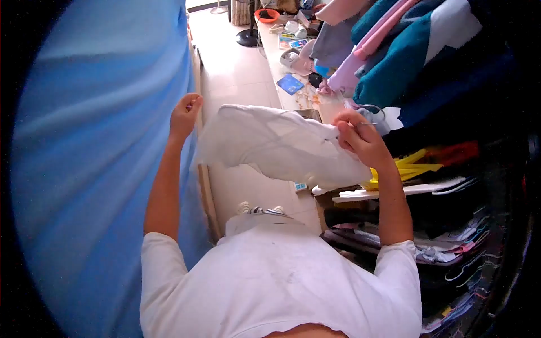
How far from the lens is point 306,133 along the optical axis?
29.7 centimetres

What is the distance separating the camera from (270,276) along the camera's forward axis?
20.2 centimetres

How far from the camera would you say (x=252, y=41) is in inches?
57.62

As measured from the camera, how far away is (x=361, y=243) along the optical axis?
0.69 metres

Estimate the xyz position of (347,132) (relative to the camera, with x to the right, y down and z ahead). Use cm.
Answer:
(11.3, -6.2, 25.2)

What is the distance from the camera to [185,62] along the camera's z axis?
2.362ft

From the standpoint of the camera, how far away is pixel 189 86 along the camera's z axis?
77.1 cm

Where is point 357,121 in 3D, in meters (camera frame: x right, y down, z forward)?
(0.125, -0.077, 0.238)

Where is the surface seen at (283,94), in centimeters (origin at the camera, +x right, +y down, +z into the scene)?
(5.2, -50.5, 106.0)

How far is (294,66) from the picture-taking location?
105.5cm

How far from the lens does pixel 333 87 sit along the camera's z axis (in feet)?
2.00

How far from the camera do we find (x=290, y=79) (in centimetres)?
106.1
